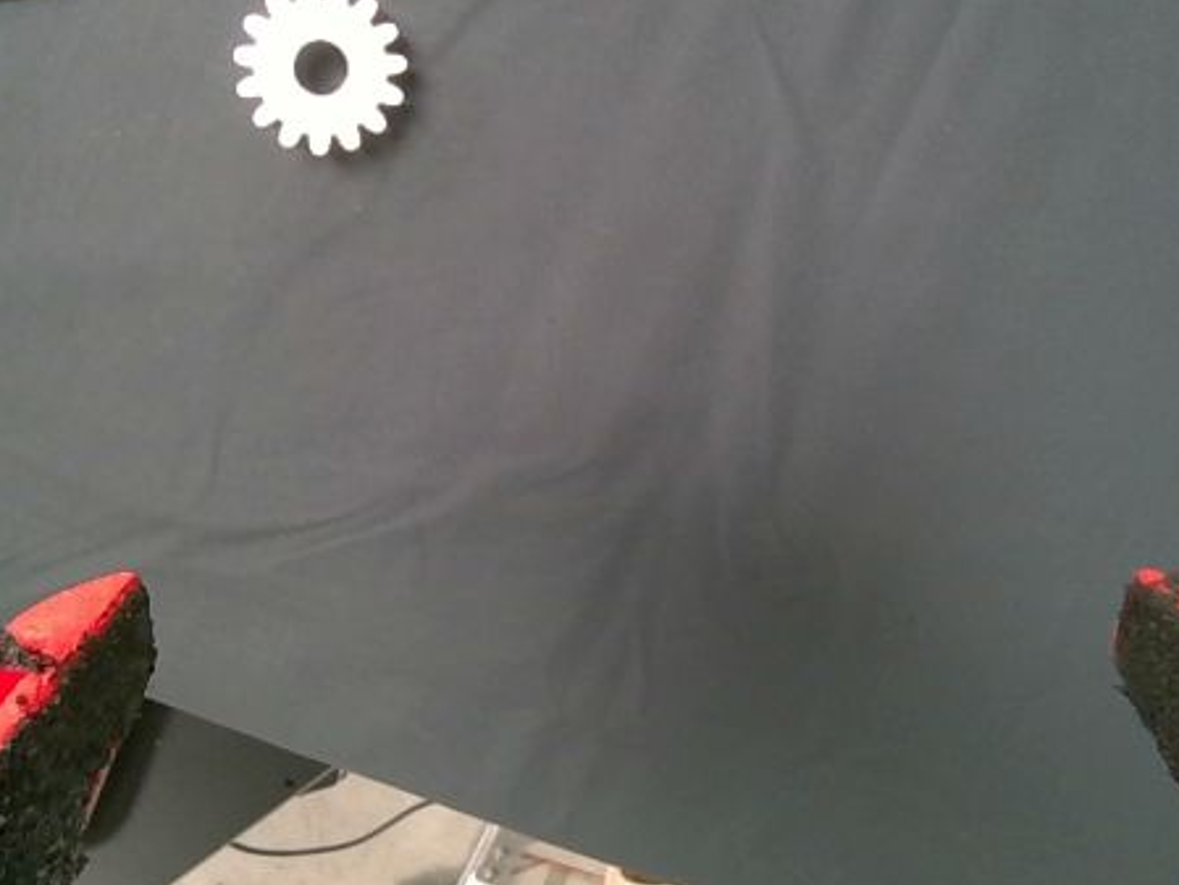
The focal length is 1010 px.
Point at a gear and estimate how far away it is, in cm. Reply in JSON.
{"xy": [287, 40], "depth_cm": 30.9}
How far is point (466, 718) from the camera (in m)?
0.381
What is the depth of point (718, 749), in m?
0.392
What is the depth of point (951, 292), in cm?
36.6
